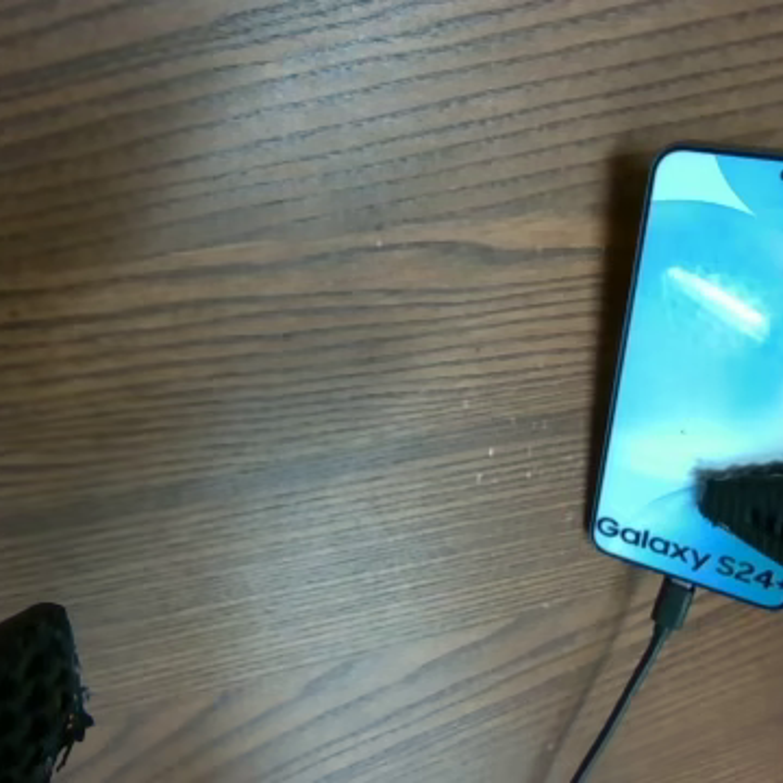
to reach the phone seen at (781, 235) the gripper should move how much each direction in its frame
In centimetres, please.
Right: 10.5 cm; up: 2.3 cm; forward: 13.4 cm
